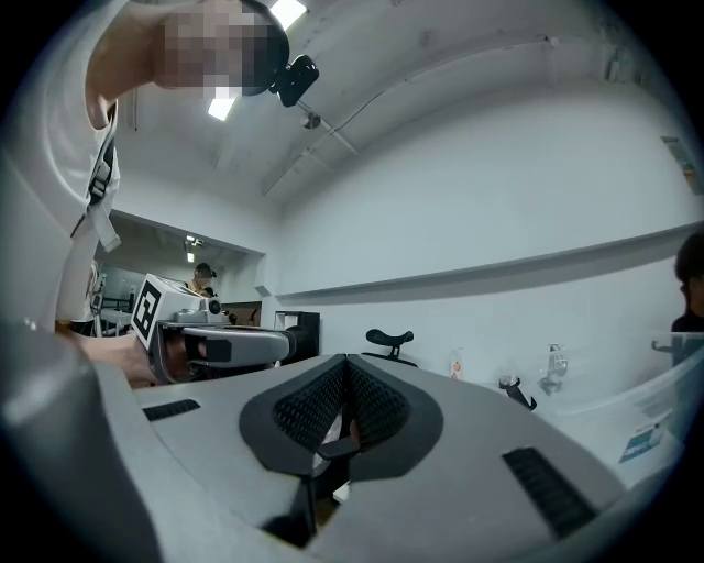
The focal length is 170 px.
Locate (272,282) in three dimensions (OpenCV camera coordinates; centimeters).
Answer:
(-115.0, 7.2, 235.4)

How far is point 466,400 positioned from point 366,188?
1724 millimetres

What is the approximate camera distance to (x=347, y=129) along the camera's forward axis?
1.41 metres

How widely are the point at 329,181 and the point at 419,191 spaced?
127.2 cm

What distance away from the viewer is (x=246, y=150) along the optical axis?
1.70 m

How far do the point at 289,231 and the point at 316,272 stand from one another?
1.03 metres

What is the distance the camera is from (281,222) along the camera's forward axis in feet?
8.60

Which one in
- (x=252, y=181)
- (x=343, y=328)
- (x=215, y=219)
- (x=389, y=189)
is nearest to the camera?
(x=389, y=189)

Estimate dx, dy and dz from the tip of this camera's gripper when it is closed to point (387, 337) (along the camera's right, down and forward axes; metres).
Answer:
(0.265, 0.348, 0.953)

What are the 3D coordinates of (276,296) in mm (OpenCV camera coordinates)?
(-1068, 282, 2325)

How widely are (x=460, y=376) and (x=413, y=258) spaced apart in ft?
2.74

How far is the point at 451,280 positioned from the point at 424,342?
47.4cm

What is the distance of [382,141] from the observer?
4.903 feet

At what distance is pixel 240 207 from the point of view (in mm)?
2130

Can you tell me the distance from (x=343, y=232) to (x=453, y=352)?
4.463 feet

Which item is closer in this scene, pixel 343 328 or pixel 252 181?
pixel 343 328

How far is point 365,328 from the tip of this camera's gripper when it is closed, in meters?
1.38

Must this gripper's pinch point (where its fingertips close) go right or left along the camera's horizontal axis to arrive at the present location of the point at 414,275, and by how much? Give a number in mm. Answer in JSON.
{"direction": "right", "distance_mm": 446}

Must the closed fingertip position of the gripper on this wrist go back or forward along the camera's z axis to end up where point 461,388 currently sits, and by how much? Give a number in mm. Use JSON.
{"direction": "back", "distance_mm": 45}

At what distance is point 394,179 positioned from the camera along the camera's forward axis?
131.2 centimetres

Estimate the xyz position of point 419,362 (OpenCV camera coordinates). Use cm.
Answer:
(50.9, 61.5, 106.9)

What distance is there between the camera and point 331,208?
180.4 cm

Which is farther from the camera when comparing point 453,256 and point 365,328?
point 365,328

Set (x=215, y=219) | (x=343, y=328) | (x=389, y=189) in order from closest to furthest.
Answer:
(x=389, y=189), (x=343, y=328), (x=215, y=219)

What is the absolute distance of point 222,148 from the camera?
154.4 cm

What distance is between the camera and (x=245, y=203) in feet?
7.21
